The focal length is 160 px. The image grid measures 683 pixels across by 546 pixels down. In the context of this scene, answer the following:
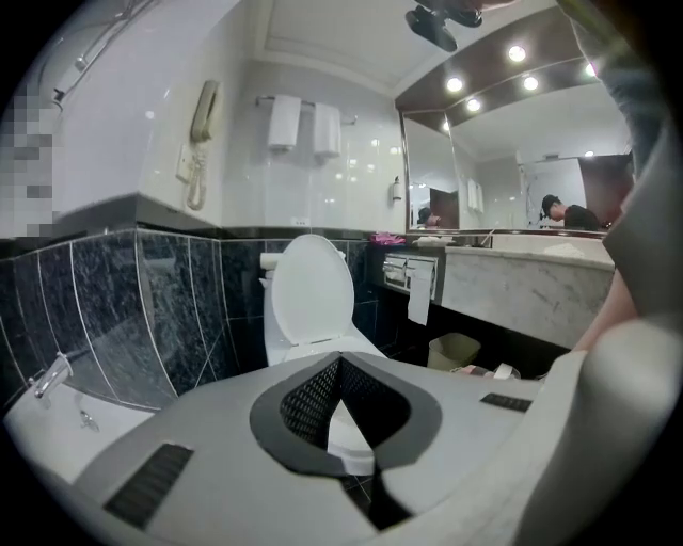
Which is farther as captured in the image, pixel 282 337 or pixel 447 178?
pixel 447 178

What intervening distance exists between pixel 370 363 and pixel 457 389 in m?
0.049

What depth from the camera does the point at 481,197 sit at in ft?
3.526

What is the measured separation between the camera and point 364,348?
59.1cm

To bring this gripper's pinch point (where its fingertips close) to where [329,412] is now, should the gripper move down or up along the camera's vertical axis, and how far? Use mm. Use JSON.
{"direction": "down", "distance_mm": 38}

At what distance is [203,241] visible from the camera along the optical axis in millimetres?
478

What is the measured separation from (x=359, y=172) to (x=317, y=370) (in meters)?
1.081

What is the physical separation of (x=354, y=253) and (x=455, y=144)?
1264 mm

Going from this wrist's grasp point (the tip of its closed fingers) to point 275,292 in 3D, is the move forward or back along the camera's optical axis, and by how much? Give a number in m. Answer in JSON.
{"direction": "forward", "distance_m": 0.481}

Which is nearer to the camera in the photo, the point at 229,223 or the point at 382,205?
the point at 229,223

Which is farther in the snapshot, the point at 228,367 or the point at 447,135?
the point at 447,135

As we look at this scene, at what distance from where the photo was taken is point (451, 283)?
0.514 meters

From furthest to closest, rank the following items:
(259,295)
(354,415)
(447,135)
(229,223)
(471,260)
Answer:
(447,135) > (259,295) > (229,223) > (471,260) > (354,415)

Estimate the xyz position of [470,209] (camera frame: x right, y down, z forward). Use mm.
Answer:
(1014, -486, 1015)

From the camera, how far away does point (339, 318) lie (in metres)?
0.696

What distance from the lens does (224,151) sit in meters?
0.579

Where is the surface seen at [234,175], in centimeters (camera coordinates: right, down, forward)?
(-52.6, -48.0, 64.9)

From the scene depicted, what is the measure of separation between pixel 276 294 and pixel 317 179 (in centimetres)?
65.4

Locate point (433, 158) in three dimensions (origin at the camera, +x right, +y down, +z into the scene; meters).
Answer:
(0.783, -0.949, 1.074)

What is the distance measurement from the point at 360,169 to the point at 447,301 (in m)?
0.892

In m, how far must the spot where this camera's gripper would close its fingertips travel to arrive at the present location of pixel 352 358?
0.015

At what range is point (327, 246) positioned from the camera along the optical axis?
699 mm

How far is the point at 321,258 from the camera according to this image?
2.282ft

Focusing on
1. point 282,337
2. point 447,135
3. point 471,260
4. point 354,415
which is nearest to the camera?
point 354,415

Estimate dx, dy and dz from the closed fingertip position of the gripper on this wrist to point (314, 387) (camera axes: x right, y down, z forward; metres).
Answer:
(-0.022, 0.008, -0.036)

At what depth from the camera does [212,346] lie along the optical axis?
48.4cm

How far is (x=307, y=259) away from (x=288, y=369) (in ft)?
1.991
